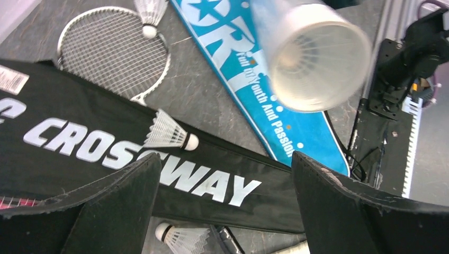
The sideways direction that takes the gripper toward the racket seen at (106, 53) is left.
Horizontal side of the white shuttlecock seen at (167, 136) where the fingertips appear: right
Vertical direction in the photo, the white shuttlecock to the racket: up.
